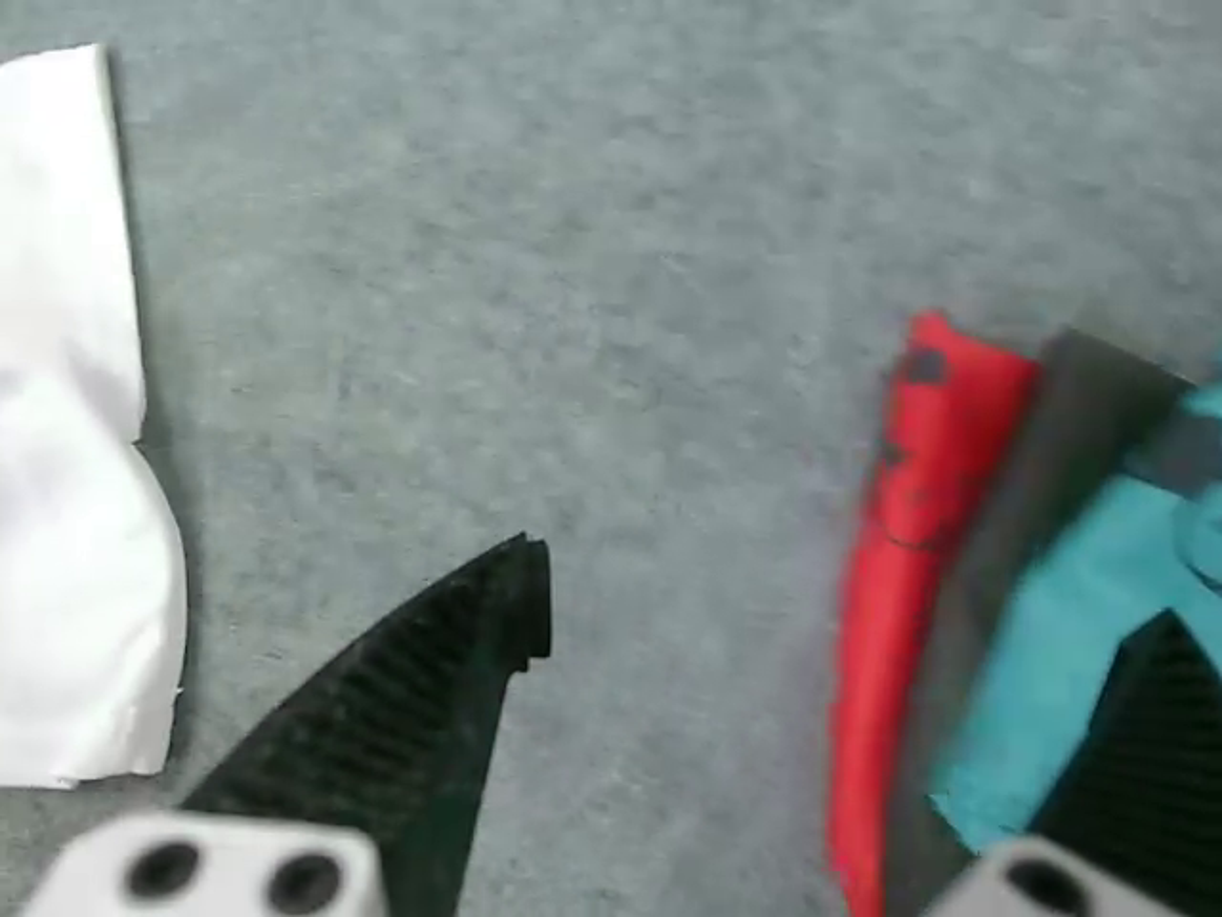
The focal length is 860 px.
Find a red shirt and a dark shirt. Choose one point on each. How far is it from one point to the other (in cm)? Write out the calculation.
Red shirt: pixel (938, 497), depth: about 21.8 cm
Dark shirt: pixel (1053, 461), depth: about 21.0 cm
Difference across the image: about 2.6 cm
Depth difference = 21.8 - 21.0 = 0.8 cm
Straight-line distance = sqrt(difference across the image^2 + depth difference^2) = sqrt(2.6^2 + 0.8^2) = 2.7 cm
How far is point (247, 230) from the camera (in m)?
0.23
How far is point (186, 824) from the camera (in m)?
0.07
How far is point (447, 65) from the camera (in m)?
0.23
